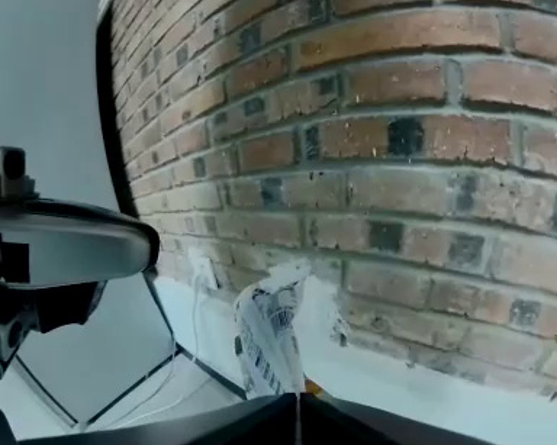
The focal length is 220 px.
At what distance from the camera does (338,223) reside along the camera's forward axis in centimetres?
28.8

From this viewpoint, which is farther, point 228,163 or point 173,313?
point 173,313

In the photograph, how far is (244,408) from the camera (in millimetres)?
73

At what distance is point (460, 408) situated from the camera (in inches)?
7.75

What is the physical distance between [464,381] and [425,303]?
15.4 cm

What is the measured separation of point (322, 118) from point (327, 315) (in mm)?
293

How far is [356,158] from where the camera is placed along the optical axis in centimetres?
25.5

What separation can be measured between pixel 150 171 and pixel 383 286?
63.7 cm

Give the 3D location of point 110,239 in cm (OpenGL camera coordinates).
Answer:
(-8.1, -0.4, -9.4)

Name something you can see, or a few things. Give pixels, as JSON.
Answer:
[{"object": "brick wall", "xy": [489, 126]}, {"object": "crumpled printed wrapper", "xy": [269, 331]}]

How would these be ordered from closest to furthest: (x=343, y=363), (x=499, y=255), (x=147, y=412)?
(x=499, y=255) < (x=343, y=363) < (x=147, y=412)

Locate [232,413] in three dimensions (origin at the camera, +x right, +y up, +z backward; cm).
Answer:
(-2.1, -7.6, -6.6)

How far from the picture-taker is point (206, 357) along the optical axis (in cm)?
63.4

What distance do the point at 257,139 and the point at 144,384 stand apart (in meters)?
0.914

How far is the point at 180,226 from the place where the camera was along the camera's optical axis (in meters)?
0.560

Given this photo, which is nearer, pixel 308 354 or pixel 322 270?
pixel 322 270

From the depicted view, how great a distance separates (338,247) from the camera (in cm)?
29.6

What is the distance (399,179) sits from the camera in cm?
22.9
